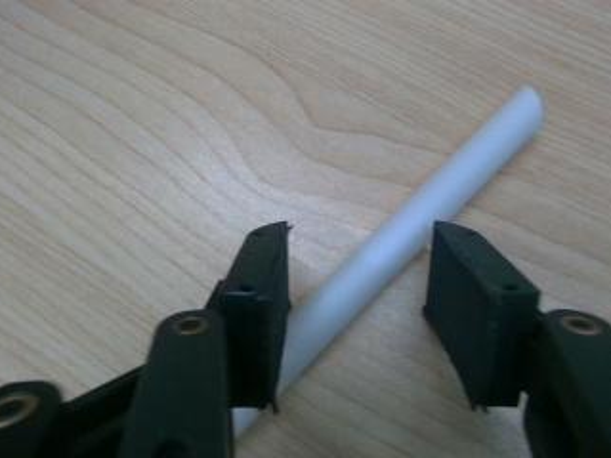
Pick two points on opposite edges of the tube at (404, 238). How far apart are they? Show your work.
Physical size ~ 1.2 cm
Edge pixels: (386, 221), (418, 252)
Apparent size = sqrt((418 - 386)**2 + (252 - 221)**2) = 45 px
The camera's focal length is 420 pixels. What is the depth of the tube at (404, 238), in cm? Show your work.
Depth = focal length * physical size / apparent size = 420 * 1.2 / 45 = 11.2 cm
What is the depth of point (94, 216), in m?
0.128
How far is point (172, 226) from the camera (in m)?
0.125
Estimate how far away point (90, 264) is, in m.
0.123
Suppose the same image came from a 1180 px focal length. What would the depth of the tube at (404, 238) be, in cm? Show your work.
Depth = focal length * physical size / apparent size = 1180 * 1.2 / 45 = 31.5 cm
